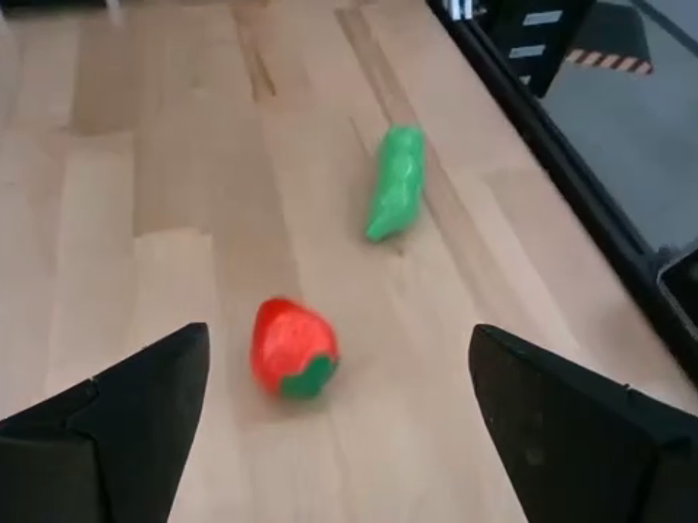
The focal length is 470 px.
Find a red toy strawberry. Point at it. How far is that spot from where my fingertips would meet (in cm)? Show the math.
Where the fingertips would meet: at (334, 348), depth ≈ 11.0 cm
Red toy strawberry: at (294, 347), depth ≈ 20.9 cm
Forward = object depth - fingertip depth = 20.9 - 11.0 = 9.9 cm
Right of the fingertips ≈ -0.9 cm
Down from the fingertips ≈ 1.7 cm
Distance = sqrt(forward^2 + right^2 + down^2) = sqrt(9.9^2 + (-0.9)^2 + 1.7^2) = 10.1 cm
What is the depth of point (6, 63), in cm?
39.8
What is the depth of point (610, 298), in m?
0.273
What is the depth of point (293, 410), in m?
0.234
